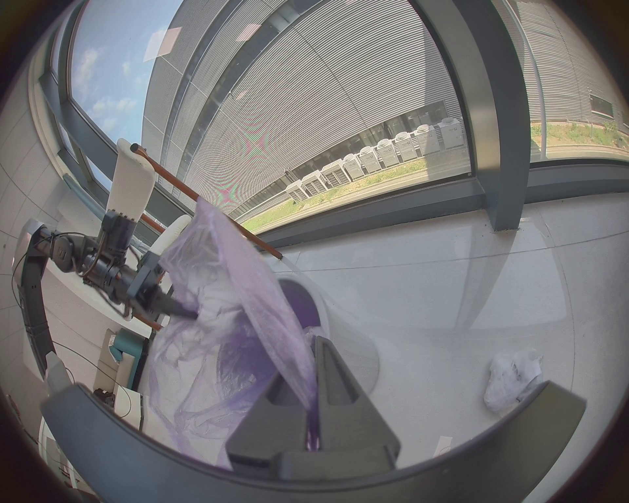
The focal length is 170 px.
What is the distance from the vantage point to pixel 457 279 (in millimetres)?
289

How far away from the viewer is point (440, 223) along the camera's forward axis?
14.95 inches

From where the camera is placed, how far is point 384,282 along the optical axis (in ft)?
1.32

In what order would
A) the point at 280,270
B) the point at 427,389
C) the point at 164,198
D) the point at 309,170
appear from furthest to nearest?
1. the point at 164,198
2. the point at 280,270
3. the point at 309,170
4. the point at 427,389

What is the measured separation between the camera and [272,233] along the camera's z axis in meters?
0.86

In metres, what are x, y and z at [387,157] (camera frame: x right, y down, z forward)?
(0.210, -0.269, 0.422)

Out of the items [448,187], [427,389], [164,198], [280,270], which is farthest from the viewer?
[164,198]

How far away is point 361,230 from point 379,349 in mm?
358

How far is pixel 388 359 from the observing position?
11.70 inches

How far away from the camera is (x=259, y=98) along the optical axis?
1.200 feet

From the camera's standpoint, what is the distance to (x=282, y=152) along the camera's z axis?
1.681 feet

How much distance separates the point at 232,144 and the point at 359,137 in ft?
1.48

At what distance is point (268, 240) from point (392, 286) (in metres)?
0.64

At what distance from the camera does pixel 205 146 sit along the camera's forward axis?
0.56 meters

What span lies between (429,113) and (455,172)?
169 millimetres

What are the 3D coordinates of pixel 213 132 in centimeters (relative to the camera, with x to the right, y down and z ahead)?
(-37.4, -44.4, 49.5)

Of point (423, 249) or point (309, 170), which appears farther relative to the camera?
point (309, 170)

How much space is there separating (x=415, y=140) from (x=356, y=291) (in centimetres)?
43.3

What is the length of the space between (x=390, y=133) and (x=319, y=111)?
0.19 metres

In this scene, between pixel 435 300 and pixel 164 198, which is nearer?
pixel 435 300

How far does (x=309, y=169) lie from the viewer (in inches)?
21.26

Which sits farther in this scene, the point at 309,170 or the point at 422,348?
the point at 309,170

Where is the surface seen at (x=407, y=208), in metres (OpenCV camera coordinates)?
(0.252, -0.118, 0.416)
